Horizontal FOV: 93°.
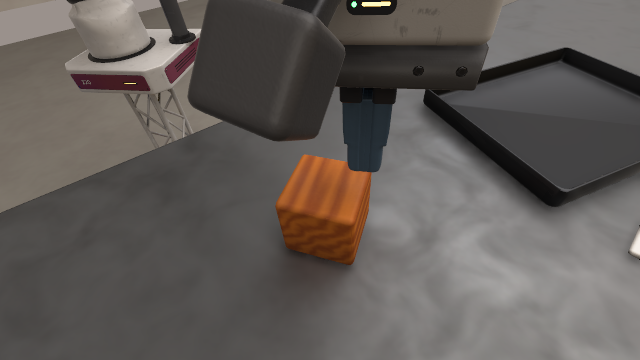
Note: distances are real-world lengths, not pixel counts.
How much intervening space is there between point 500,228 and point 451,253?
5.3 centimetres

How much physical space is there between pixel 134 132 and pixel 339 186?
2066 millimetres

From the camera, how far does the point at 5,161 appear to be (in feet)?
5.851

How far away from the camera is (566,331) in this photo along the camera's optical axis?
0.205 metres

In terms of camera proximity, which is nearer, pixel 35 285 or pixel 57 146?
pixel 35 285

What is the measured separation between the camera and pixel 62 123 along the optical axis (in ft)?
6.663

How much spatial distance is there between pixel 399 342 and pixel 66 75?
3.326 meters

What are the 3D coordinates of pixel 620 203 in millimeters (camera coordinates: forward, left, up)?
(274, -268, -21)

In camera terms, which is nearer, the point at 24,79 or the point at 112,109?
the point at 112,109

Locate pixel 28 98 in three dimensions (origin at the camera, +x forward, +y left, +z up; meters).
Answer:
(2.305, 2.191, 0.613)

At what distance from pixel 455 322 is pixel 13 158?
2479mm

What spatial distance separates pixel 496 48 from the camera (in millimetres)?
500

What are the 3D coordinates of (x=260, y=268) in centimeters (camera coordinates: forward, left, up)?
(25.2, 4.9, -7.3)

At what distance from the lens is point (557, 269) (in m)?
0.235

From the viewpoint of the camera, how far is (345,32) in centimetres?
12.6

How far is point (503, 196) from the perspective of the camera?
0.943 feet

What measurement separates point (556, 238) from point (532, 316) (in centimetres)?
7.8

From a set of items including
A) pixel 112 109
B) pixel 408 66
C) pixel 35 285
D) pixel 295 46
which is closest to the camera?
pixel 295 46

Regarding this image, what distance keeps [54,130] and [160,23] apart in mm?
1904

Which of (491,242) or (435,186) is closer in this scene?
(491,242)

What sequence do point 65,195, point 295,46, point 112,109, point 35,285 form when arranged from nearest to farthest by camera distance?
point 295,46 → point 35,285 → point 65,195 → point 112,109

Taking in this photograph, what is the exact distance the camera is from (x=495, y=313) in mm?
216

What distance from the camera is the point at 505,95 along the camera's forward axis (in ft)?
1.302
